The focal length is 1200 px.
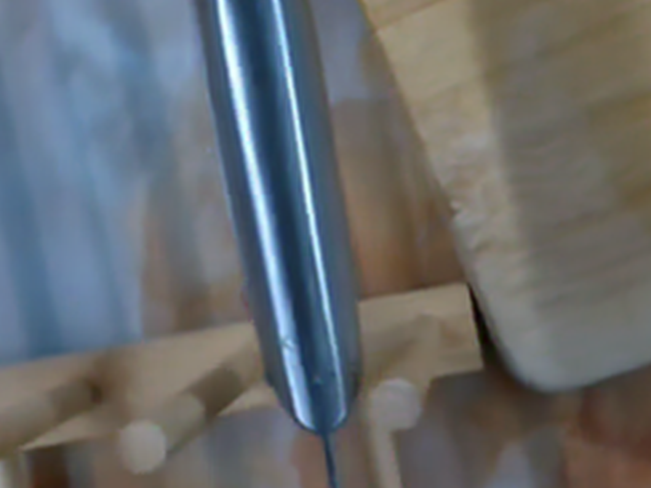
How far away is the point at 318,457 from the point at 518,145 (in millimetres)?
95

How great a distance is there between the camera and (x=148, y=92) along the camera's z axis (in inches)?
12.29

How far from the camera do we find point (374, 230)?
0.305 meters

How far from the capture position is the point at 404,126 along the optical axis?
30.1cm

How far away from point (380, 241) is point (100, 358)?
7.8cm

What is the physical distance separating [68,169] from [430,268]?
98 mm

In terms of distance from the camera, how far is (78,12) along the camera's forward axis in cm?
31.4

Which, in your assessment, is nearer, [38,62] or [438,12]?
[438,12]

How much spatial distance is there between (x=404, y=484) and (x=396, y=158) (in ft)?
0.273

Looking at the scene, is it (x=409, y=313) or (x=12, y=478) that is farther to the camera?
(x=12, y=478)

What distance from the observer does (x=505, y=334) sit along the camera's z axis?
28.4 centimetres

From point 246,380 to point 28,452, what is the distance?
2.94 inches

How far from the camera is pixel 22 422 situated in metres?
0.267

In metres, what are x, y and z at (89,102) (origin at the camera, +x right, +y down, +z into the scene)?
(-0.061, -0.037, 0.315)

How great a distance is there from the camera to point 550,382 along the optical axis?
285 millimetres

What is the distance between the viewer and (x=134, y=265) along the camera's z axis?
315mm

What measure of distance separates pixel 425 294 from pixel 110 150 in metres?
0.091

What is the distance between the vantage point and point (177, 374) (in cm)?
30.5

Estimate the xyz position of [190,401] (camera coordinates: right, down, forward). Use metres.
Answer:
(-0.026, 0.030, 0.232)

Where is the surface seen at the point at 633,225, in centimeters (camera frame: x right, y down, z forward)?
(7.2, -0.4, 27.9)

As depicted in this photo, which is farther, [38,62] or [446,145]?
[38,62]
